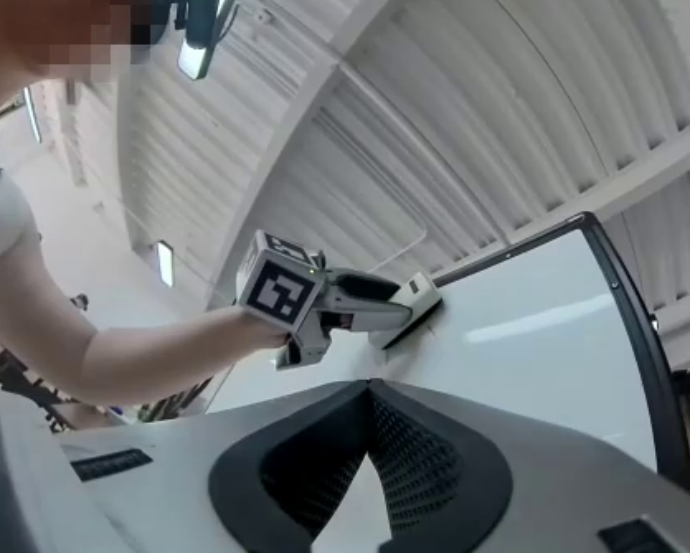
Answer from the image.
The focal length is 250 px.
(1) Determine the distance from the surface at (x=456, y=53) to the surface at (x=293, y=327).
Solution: 147.6 cm
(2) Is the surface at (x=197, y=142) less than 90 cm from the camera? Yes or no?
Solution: no
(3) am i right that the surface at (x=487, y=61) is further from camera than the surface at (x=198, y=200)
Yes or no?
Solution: no
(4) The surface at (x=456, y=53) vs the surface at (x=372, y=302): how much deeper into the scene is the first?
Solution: 60.0 cm
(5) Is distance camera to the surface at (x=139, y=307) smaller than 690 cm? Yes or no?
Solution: yes
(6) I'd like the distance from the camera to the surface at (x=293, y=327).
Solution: 26.5 cm
